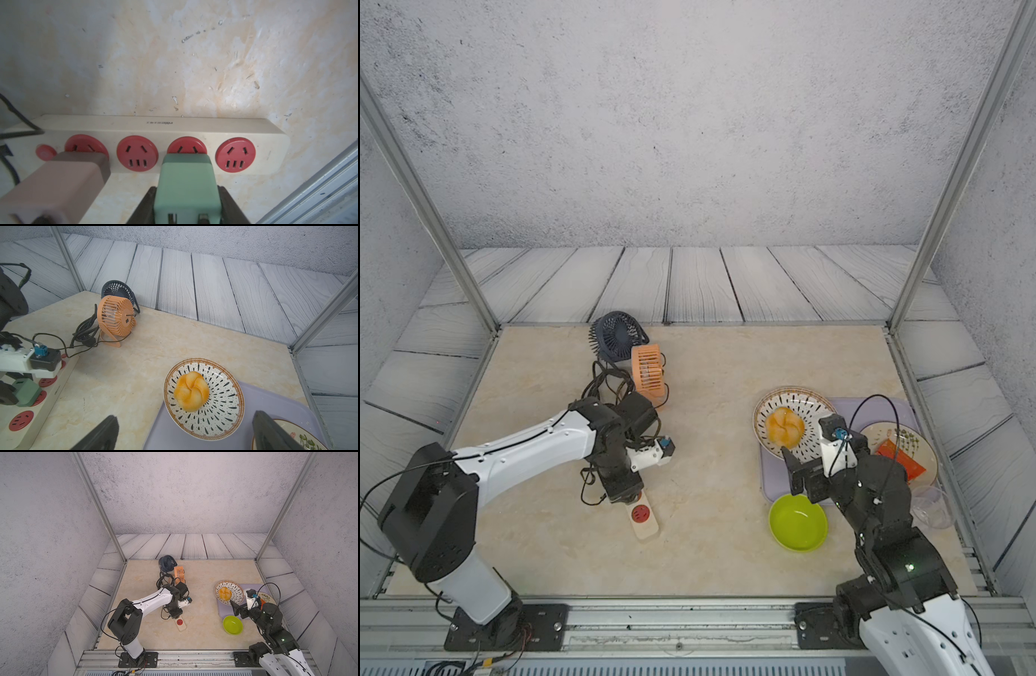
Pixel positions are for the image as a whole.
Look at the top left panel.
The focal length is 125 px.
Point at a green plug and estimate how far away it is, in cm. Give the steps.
Pixel: (186, 180)
Edge pixels: (156, 188), (217, 188)
Size in pixels = 217 - 156 = 61 px
True size ≈ 3.8 cm
Depth = focal length · true size / size in pixels = 125 · 3.8 / 61 = 7.8 cm
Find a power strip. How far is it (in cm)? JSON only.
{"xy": [193, 128], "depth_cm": 11.0}
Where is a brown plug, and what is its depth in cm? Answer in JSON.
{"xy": [64, 178], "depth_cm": 8.6}
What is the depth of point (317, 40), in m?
0.106
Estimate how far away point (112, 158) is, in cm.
11.2
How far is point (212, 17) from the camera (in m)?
0.099
